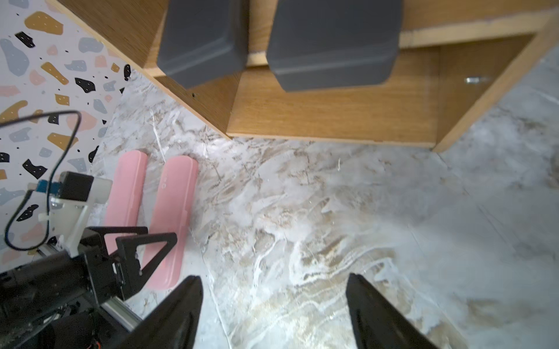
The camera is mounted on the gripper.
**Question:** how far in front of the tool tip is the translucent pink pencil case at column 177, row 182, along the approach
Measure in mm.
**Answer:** Around 252 mm.

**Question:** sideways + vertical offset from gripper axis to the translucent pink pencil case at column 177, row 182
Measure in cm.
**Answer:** 18.2 cm to the left / 8.6 cm down.

